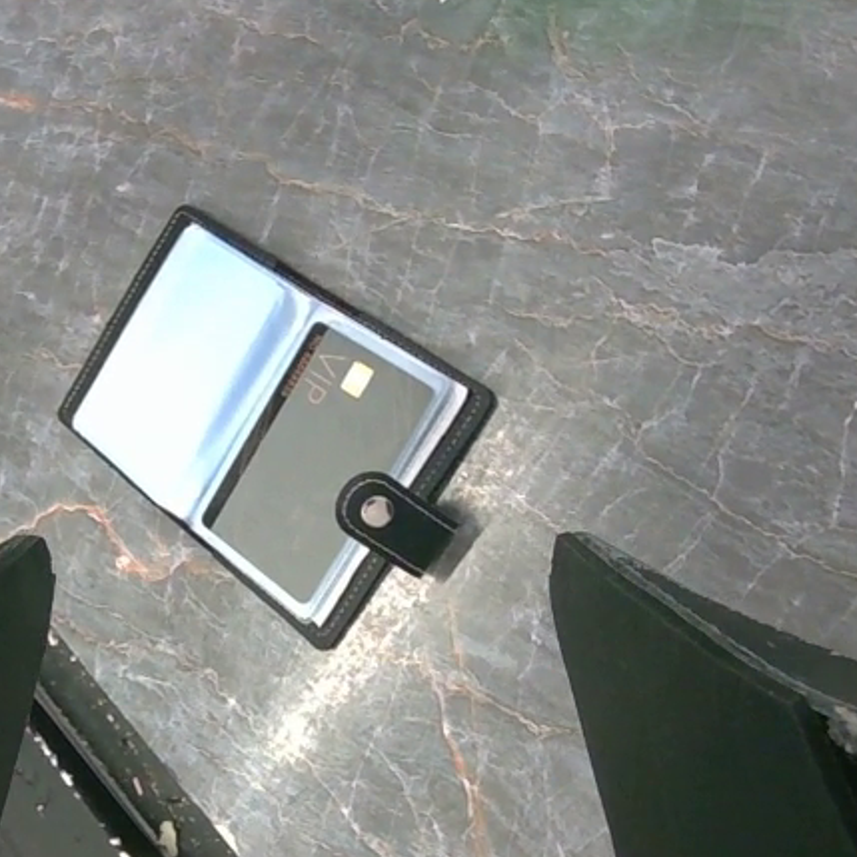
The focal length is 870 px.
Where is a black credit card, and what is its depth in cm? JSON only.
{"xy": [350, 404], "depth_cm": 29.7}
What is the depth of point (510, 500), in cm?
27.4
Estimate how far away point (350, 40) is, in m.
0.330
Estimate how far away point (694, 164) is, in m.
0.263
